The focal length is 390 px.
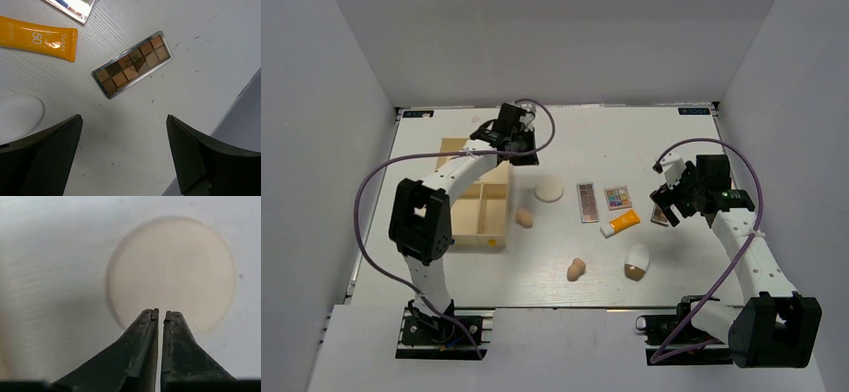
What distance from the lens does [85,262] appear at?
0.833 ft

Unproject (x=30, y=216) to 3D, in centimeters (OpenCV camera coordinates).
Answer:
(-6.0, -4.7, 24.0)

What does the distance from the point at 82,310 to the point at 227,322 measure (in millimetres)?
107

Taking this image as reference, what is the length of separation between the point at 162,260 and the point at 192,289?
0.031 meters

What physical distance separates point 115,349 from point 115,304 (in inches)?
6.32

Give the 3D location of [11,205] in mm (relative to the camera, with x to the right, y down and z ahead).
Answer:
(-70, -53, 237)

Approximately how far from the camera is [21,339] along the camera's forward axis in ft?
0.848

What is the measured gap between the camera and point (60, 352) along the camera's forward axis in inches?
10.46

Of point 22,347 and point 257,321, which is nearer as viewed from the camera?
point 22,347

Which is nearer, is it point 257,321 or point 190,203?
point 190,203

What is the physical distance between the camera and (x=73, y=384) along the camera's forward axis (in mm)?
81

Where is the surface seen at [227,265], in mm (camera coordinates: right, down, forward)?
(70, -20, 274)

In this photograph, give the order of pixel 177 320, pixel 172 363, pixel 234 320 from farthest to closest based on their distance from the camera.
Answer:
pixel 234 320 → pixel 177 320 → pixel 172 363

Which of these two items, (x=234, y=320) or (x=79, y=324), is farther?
(x=234, y=320)

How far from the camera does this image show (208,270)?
272 mm

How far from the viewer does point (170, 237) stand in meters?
0.260

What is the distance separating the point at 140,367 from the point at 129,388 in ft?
0.044

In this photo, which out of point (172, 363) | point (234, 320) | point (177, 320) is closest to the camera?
point (172, 363)

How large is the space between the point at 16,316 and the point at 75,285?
4.1 cm

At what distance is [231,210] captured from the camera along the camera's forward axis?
264 millimetres

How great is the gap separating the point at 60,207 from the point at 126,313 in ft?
0.269

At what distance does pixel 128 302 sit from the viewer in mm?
266

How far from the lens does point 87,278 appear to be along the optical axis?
0.842 ft
